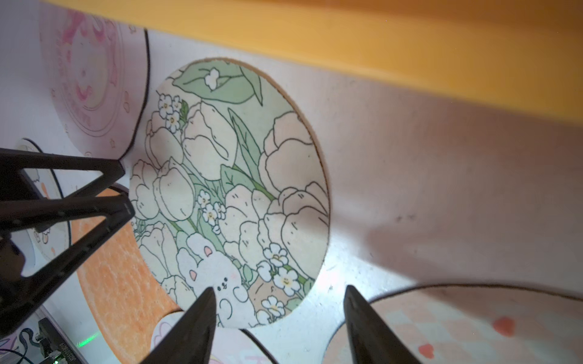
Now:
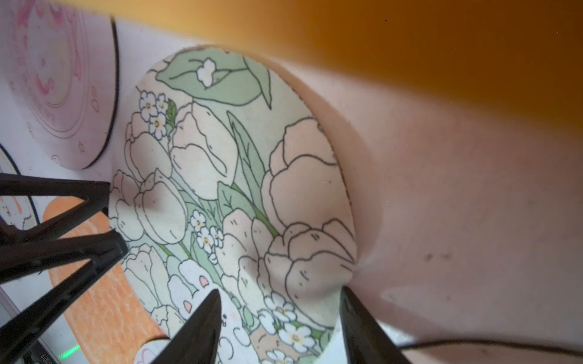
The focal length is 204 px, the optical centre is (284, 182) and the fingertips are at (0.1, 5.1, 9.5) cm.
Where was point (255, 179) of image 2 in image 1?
[252, 159]
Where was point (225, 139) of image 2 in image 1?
[227, 130]
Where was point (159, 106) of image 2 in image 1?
[174, 105]
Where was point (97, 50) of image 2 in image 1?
[132, 62]
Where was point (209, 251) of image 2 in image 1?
[213, 223]
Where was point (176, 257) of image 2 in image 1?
[185, 232]
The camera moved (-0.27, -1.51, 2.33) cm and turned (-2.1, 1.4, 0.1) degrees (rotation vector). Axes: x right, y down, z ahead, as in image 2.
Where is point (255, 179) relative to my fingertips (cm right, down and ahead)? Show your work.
In image 1: (252, 159)
Lens distortion: small, but non-square pixels can throw off triangulation
Depth ≈ 10.2 cm
Right of the camera = (x − centre x) × depth / focal length = (255 − 284) × 10.2 / 204 = -1.4 cm
Down from the camera = (y − centre y) × depth / focal length = (179 − 182) × 10.2 / 204 = -0.1 cm
Offset = (right, down, depth) − fingertips = (-1.4, -0.1, 10.2) − (0.1, 5.1, 9.5) = (-1.5, -5.2, 0.7) cm
Between the fingers? no
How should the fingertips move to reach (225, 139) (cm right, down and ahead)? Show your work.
In image 1: (227, 130)
Lens distortion: small, but non-square pixels can throw off triangulation
Depth ≈ 10.3 cm
Right of the camera ≈ -2.9 cm
Down from the camera ≈ -2.0 cm
Offset = (right, down, depth) − fingertips = (-2.9, -2.0, 10.3) − (0.1, 5.1, 9.5) = (-3.0, -7.1, 0.8) cm
Between the fingers? no
